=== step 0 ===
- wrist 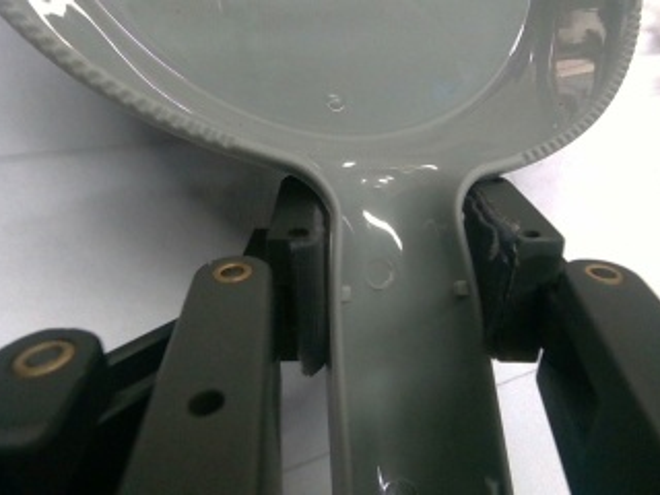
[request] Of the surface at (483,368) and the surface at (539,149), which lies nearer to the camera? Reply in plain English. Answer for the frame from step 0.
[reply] Of the surface at (483,368) and the surface at (539,149), the camera is closer to the surface at (483,368).
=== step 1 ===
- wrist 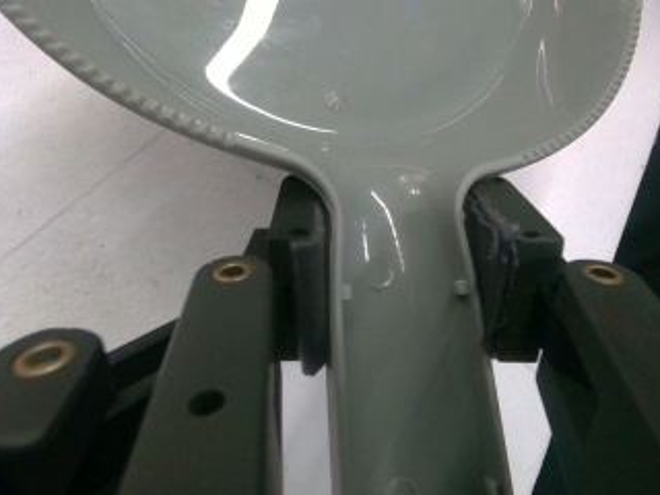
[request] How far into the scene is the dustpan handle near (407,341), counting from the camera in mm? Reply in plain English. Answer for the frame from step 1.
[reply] The dustpan handle near (407,341) sits 87 mm from the camera.
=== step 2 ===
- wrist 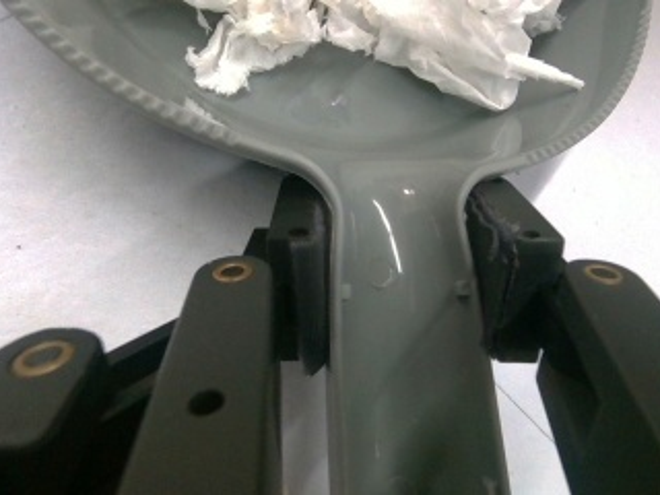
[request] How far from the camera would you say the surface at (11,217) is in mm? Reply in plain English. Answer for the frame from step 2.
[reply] The estimated depth of the surface at (11,217) from the camera is 98 mm.
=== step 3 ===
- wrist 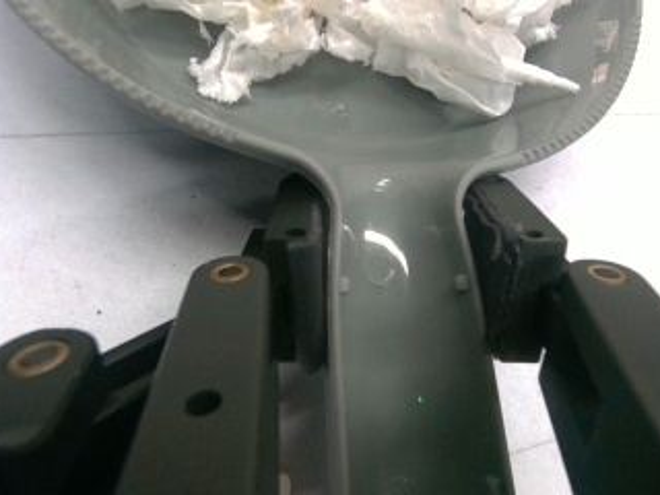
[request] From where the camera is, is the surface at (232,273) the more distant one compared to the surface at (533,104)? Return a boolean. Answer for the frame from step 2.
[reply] False
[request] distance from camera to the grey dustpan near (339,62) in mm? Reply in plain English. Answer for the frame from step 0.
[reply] The grey dustpan near (339,62) appears at a camera distance of 121 mm.
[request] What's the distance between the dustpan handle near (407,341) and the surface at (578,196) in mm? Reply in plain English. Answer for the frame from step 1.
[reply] The Euclidean distance from the dustpan handle near (407,341) to the surface at (578,196) measures 179 mm.
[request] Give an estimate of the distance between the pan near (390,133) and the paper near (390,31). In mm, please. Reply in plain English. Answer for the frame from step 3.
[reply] The distance of the pan near (390,133) from the paper near (390,31) is about 23 mm.
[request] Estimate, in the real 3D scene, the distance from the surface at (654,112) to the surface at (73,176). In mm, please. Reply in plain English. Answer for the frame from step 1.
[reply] Taking depth into account, the surface at (654,112) and the surface at (73,176) are 314 mm apart.
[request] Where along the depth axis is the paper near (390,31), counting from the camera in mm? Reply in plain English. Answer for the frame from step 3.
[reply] The estimated depth of the paper near (390,31) from the camera is 105 mm.
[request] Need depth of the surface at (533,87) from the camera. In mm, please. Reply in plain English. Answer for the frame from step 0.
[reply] The z-distance from the camera to the surface at (533,87) is 124 mm.
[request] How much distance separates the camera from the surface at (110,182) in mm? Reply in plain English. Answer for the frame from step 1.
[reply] Seen from the camera, the surface at (110,182) lies at a depth of 175 mm.
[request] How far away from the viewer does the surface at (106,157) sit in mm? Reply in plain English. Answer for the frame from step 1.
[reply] The surface at (106,157) appears at a camera distance of 179 mm.
